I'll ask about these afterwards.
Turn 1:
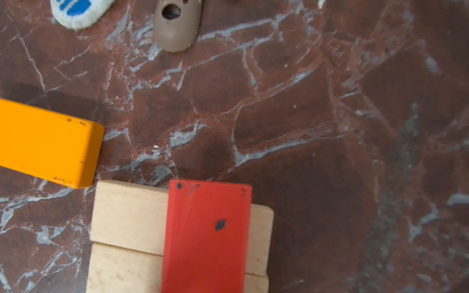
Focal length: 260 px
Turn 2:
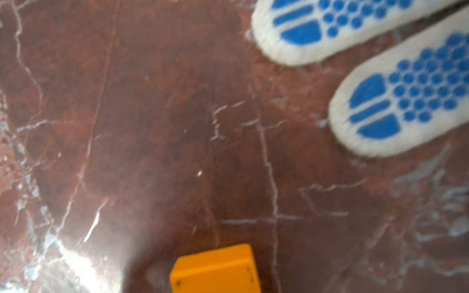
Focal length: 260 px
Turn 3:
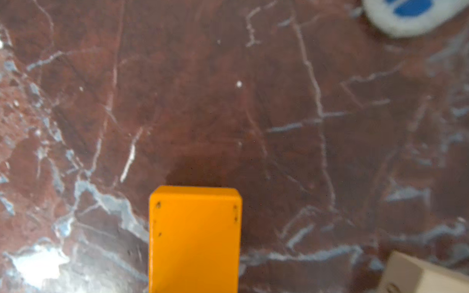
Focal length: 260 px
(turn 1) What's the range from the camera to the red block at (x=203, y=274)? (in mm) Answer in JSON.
{"result_mm": 87}
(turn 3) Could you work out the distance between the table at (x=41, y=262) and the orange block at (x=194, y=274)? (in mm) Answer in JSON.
{"result_mm": 63}
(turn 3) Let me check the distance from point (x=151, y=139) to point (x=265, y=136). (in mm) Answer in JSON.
{"result_mm": 42}
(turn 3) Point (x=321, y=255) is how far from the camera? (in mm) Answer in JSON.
{"result_mm": 103}
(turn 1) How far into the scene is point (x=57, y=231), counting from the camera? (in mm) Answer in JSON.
{"result_mm": 114}
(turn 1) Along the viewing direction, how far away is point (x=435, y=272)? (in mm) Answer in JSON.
{"result_mm": 120}
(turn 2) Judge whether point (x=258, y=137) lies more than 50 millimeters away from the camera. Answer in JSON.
{"result": true}
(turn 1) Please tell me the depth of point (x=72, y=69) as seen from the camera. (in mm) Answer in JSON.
{"result_mm": 121}
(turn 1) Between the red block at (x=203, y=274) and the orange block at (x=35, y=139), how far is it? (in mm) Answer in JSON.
{"result_mm": 92}
